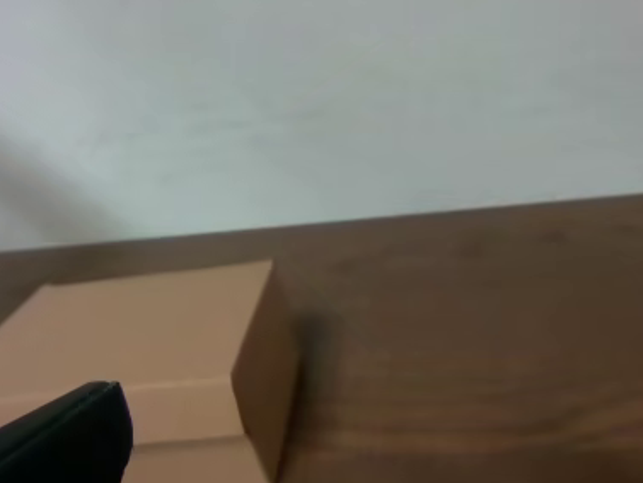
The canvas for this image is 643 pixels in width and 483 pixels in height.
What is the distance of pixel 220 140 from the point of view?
67.6 cm

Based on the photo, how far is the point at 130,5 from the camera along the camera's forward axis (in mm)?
613

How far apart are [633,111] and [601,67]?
0.064 m

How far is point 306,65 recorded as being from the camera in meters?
0.607

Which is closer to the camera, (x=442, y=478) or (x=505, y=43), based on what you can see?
(x=442, y=478)

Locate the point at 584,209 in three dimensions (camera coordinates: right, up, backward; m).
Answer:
(0.300, 0.037, -0.599)

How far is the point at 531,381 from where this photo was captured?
1.323 feet

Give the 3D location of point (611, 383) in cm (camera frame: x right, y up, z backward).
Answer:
(21.1, -10.3, -38.3)

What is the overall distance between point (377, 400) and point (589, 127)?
385 millimetres

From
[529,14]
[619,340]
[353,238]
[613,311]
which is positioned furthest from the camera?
[353,238]

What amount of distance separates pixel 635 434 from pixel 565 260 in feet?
0.701

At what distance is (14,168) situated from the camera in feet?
2.476

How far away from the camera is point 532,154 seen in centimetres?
60.6

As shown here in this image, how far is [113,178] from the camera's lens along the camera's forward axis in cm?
73.4

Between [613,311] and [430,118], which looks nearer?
[613,311]

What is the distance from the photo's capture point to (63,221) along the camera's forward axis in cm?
78.5

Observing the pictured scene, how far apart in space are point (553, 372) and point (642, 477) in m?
0.099
